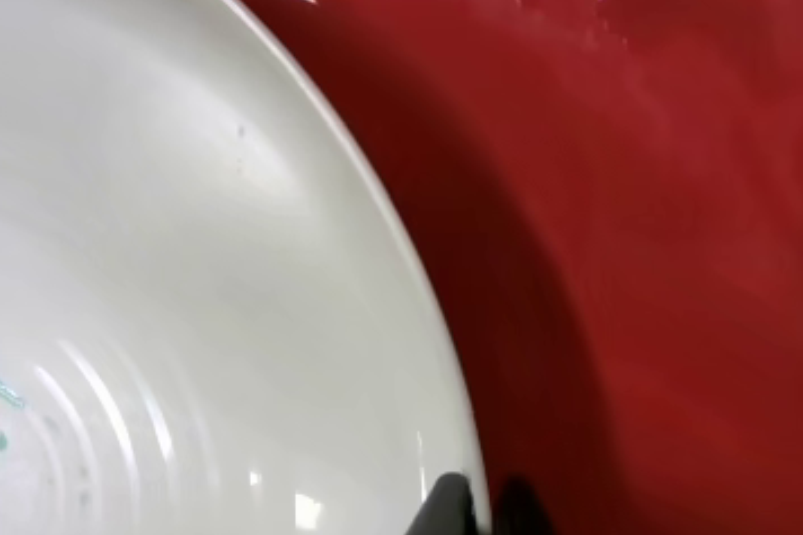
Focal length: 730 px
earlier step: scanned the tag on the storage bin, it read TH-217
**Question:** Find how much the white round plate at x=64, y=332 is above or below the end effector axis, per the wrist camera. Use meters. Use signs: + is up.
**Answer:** 0.012

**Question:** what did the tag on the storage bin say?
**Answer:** TH-217

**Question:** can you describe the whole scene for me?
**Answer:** a shiny white round dish fills the left side of the view, with light reflecting off its curved rings. it's on a glossy red surface and casts a dark shadow to the right. two dark gripper tips show at the bottom, by the dish's rim.

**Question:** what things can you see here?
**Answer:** a white plate, a red surface, dark gripper tips

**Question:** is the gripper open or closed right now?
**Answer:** slightly open, with the rim between the tips

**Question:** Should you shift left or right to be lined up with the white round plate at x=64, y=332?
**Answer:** left

